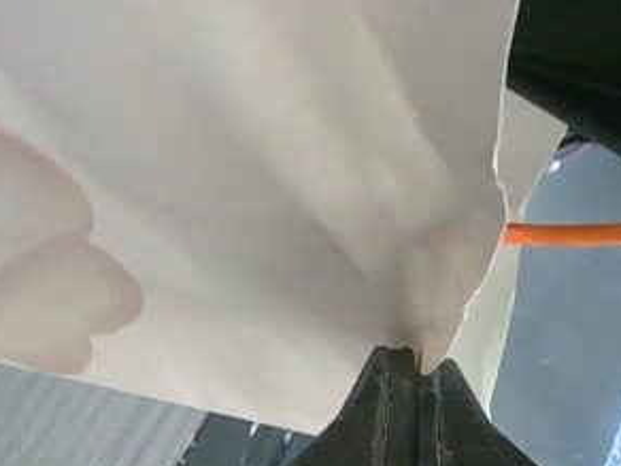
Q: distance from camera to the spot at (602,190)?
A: roughly 0.703m
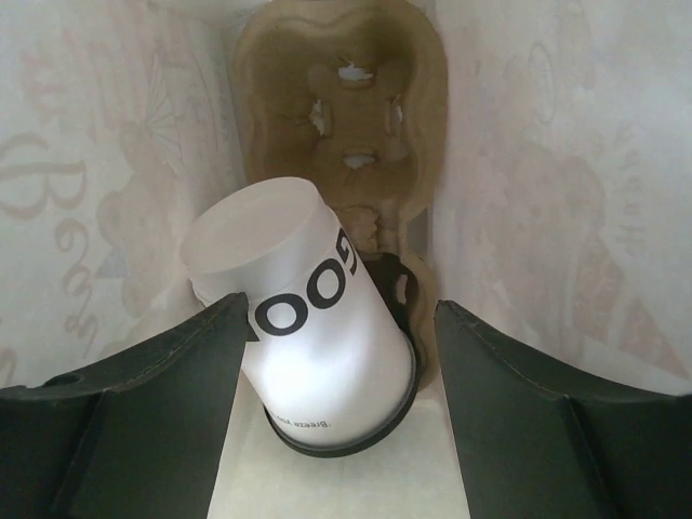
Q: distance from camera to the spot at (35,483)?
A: roughly 0.054m
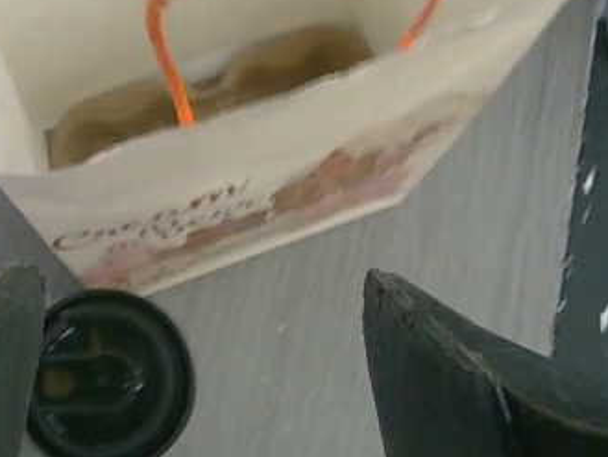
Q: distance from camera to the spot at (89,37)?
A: roughly 0.369m
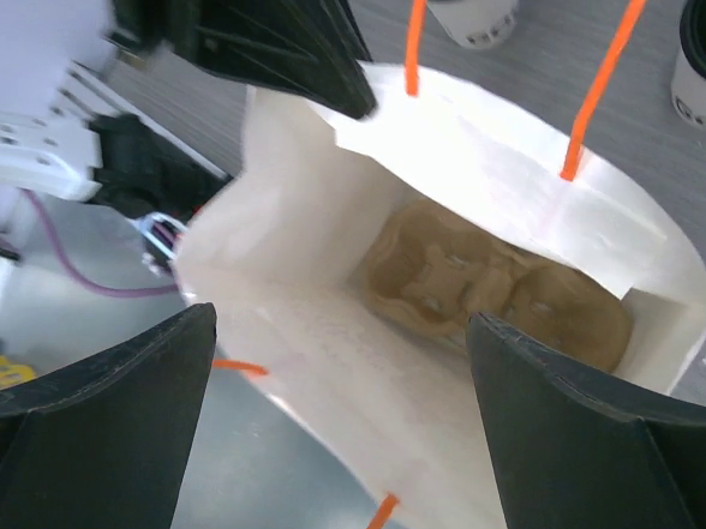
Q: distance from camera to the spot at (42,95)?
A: roughly 0.665m
